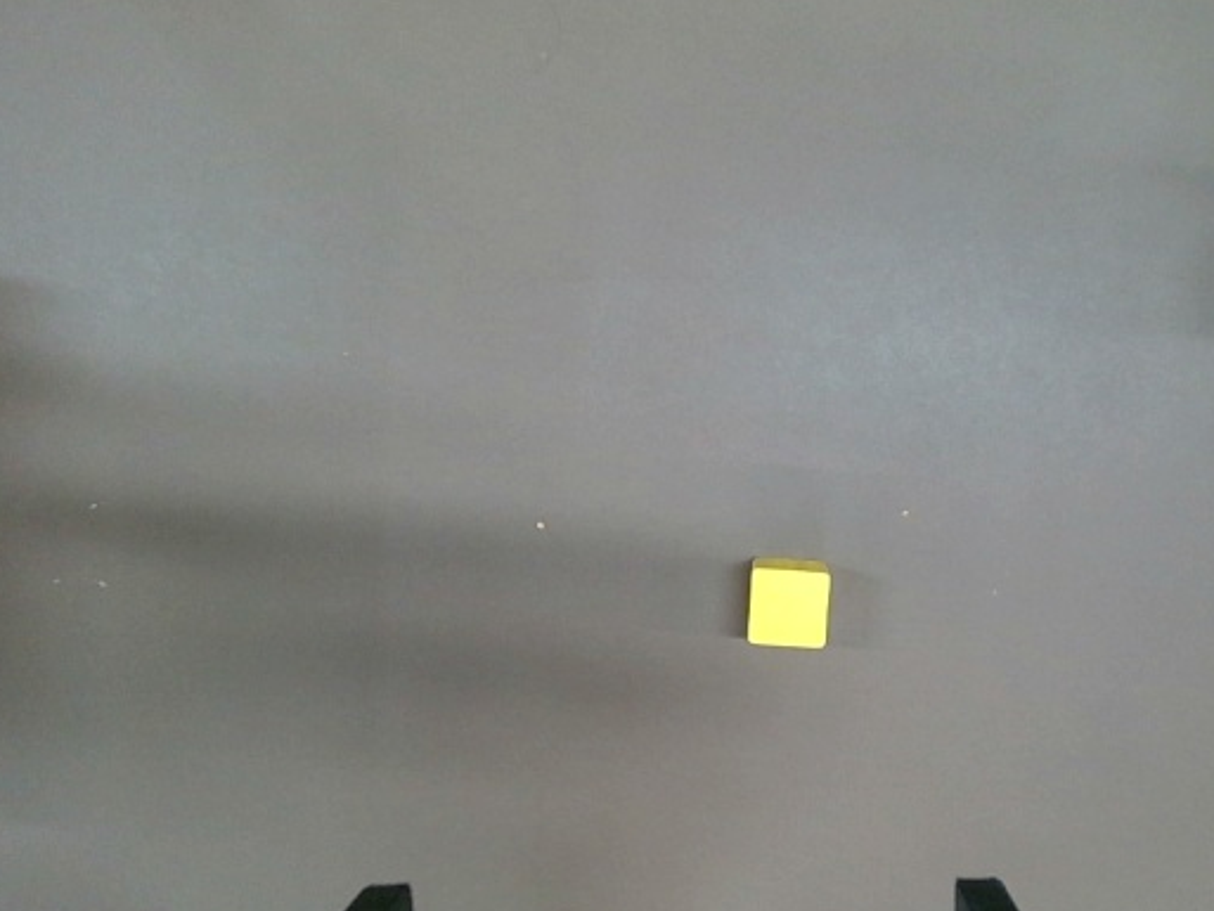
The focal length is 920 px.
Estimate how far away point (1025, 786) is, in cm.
64.4
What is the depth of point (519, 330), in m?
0.607
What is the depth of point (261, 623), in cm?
64.5
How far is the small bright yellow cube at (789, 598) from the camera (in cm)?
57.5
